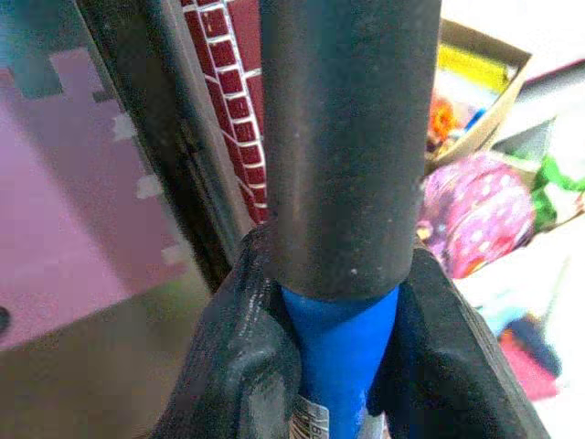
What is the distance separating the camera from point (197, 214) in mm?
807

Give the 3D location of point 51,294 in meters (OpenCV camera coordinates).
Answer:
(-0.408, 0.136, 0.617)

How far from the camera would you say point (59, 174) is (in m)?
0.552

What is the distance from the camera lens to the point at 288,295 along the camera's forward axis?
0.061 m

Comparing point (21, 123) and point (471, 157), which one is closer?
point (21, 123)

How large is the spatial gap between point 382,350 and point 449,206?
581mm

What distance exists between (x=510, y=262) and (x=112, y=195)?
2.262 feet

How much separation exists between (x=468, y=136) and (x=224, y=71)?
1.878 feet

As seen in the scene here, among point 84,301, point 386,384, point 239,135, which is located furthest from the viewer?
point 84,301

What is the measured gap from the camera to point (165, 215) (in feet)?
2.145

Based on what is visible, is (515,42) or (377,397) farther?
(515,42)

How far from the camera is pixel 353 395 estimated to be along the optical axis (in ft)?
0.222

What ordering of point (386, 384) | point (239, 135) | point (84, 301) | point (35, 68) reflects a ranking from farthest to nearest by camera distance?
point (84, 301) → point (35, 68) → point (239, 135) → point (386, 384)

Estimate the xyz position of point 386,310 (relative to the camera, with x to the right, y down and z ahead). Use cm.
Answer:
(1.5, 1.6, 6.1)

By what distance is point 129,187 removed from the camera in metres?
0.604

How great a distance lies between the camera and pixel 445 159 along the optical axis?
0.687 m

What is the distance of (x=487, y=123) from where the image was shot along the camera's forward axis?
730 millimetres

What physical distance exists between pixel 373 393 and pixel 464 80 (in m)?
0.885

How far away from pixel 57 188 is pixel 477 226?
2.197ft

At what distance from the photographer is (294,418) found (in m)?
0.073

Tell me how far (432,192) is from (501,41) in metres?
0.401

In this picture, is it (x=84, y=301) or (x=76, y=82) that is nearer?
(x=76, y=82)

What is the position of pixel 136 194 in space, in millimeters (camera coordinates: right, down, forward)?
(-262, -33, 614)
